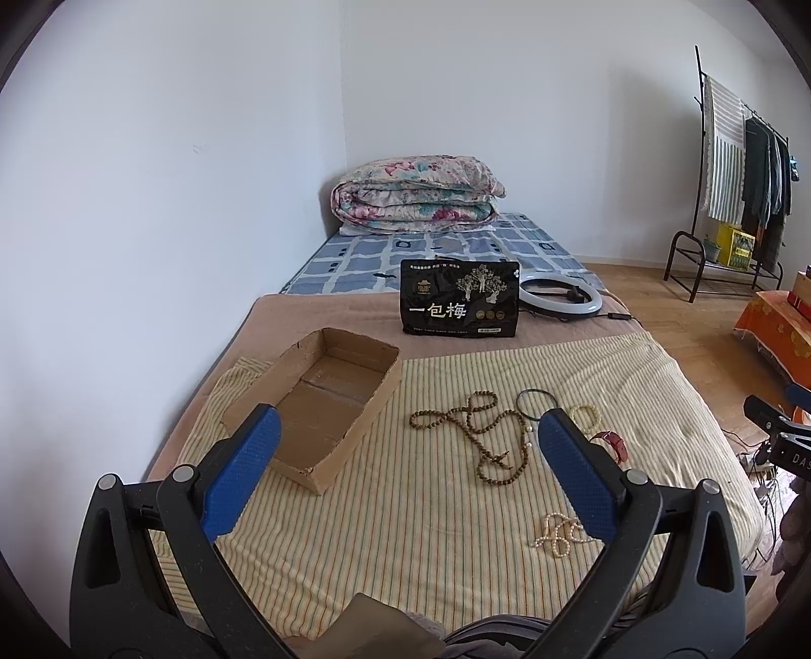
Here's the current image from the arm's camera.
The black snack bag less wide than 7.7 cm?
No
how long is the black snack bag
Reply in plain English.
It's about 23.1 cm long.
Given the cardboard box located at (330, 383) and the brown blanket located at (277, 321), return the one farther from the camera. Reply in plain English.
The brown blanket.
